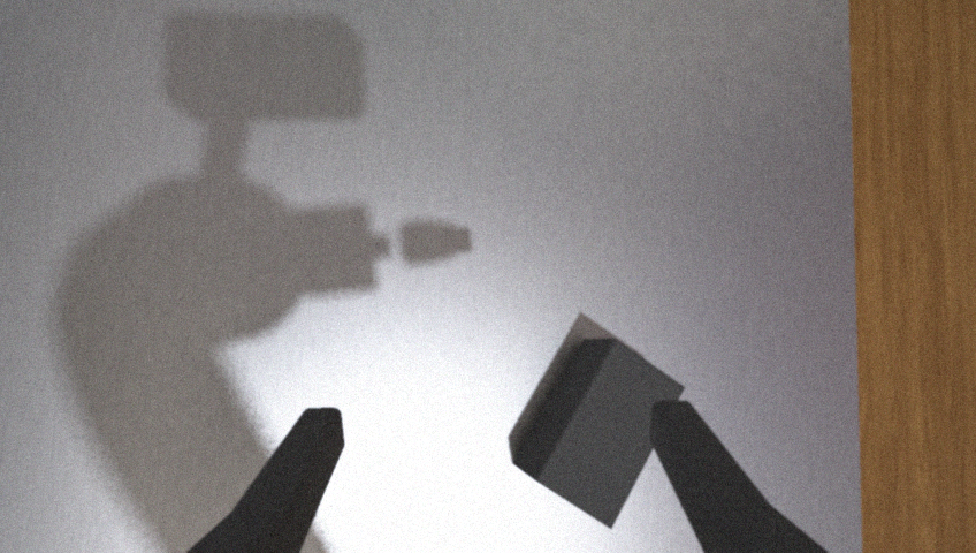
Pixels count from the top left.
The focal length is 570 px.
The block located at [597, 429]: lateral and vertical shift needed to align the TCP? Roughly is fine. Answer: 43 mm right and 67 mm down, roughly.
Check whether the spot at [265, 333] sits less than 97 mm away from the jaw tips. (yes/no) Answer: no
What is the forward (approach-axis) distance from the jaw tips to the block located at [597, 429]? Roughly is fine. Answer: The block located at [597, 429]: 106 mm.
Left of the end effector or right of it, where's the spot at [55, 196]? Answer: It's left for the spot at [55, 196].
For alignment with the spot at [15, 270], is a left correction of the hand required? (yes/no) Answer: yes
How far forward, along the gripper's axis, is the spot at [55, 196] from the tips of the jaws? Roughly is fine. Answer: It's 124 mm.
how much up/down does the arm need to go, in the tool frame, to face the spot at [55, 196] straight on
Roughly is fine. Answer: Just 25 mm up.
